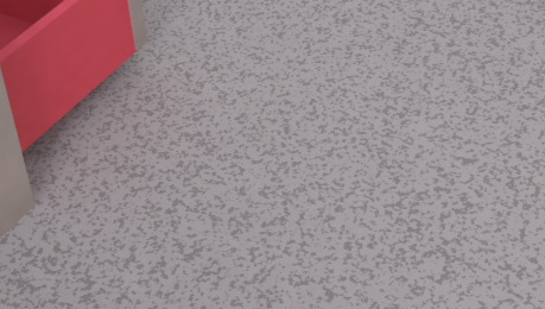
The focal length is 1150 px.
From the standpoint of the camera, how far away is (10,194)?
68.9cm

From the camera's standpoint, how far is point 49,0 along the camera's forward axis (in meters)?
0.81

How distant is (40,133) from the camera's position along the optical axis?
74.1 cm

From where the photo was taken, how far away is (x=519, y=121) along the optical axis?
2.463 ft

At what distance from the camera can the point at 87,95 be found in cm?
79.8
